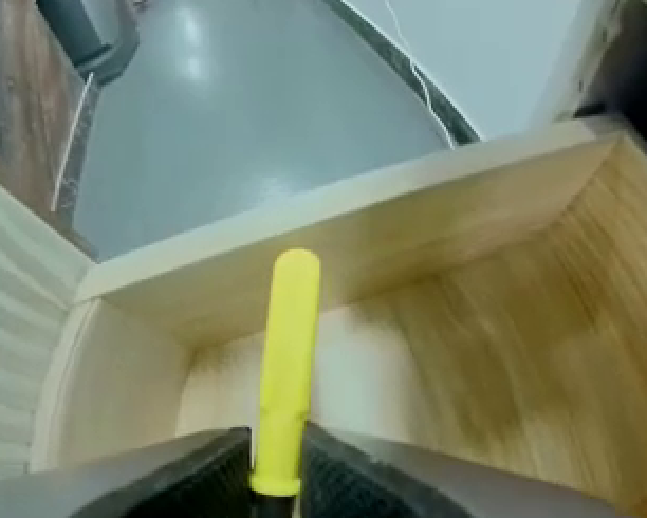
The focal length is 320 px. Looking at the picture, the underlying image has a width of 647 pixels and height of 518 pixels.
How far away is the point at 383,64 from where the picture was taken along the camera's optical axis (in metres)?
1.22

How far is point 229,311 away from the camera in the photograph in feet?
0.51

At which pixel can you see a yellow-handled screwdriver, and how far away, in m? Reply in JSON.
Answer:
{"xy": [284, 354], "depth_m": 0.111}

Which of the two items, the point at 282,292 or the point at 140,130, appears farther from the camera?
the point at 140,130

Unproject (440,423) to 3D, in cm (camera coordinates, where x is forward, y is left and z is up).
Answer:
(16.4, -6.7, -9.0)

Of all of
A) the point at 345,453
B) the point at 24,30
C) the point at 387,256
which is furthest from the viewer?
the point at 24,30

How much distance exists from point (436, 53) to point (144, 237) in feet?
3.53

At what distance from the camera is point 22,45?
28.14 inches

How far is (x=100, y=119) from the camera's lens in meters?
1.19

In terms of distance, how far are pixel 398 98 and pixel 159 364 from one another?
120.3cm

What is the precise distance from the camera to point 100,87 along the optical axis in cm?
129.8

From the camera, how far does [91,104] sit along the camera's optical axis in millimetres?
1179

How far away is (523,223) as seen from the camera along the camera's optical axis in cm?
18.1

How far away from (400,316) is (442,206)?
0.08 metres

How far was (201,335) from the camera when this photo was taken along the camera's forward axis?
17.1cm

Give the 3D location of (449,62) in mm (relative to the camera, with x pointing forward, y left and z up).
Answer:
(874, -390, 588)

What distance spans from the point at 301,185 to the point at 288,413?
2.909ft

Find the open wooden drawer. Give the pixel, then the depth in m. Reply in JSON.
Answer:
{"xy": [555, 307], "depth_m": 0.190}

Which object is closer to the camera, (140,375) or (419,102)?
(140,375)
